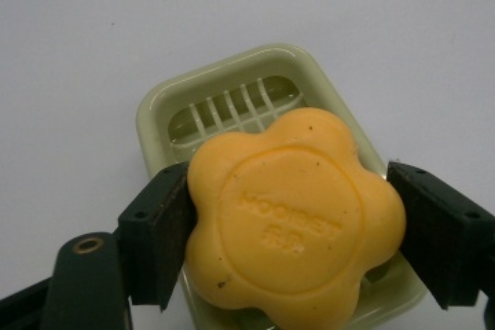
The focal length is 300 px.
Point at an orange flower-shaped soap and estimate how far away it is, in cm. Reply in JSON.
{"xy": [300, 226], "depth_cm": 7.1}
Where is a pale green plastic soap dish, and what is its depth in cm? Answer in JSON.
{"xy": [233, 95], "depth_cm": 14.4}
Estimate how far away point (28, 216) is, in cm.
14.6
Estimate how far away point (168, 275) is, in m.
0.073
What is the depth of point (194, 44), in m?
0.183
